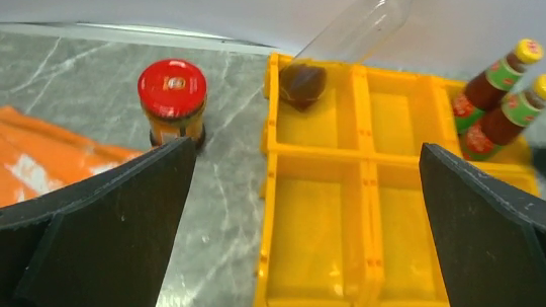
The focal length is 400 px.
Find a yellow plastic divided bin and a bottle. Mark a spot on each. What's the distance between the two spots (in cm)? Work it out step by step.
Yellow plastic divided bin: at (349, 257), depth ≈ 45.8 cm
Bottle: at (488, 87), depth ≈ 52.7 cm
Offset across the image ≈ 27.7 cm
Depth offset = 52.7 − 45.8 = 6.9 cm
Distance = √(offset across the image² + depth offset²) = √(27.7² + 6.9²) = 28.5 cm
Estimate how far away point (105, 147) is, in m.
0.468
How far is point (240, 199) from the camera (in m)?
0.493
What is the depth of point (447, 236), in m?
0.117
